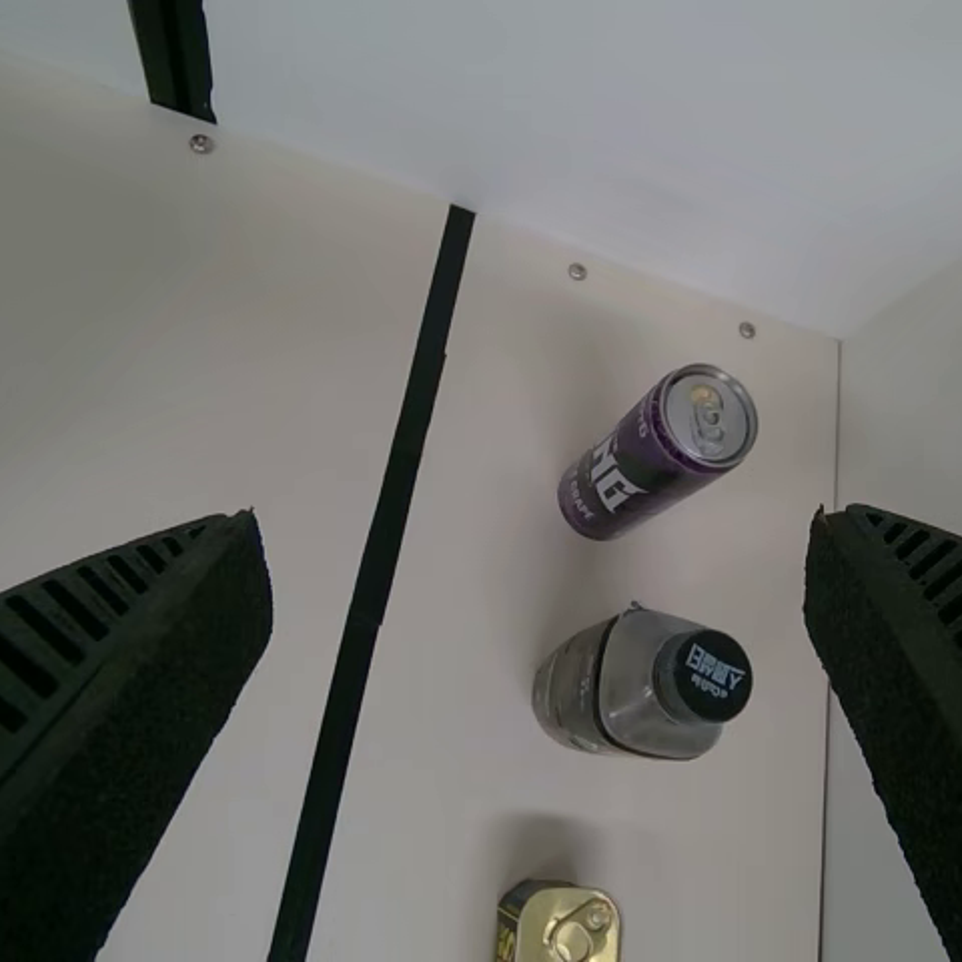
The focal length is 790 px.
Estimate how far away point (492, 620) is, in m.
0.470
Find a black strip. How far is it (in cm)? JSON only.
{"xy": [173, 35], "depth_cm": 44.5}
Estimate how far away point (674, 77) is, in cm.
43.3
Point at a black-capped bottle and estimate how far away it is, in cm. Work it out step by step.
Position in the image: (648, 682)
Edges: (622, 752), (665, 614)
Apparent span = sqrt((665 - 622)^2 + (752 - 614)^2) = 145 px
True span ≈ 6.5 cm
Distance = focal length * true span / apparent span = 790 * 6.5 / 145 = 35.4 cm
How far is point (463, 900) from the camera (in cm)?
41.9
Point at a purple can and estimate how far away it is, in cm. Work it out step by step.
Position in the image: (688, 431)
Edges: (629, 411), (681, 497)
Apparent span = sqrt((681 - 629)^2 + (497 - 411)^2) = 100 px
True span ≈ 5.2 cm
Distance = focal length * true span / apparent span = 790 * 5.2 / 100 = 41.1 cm
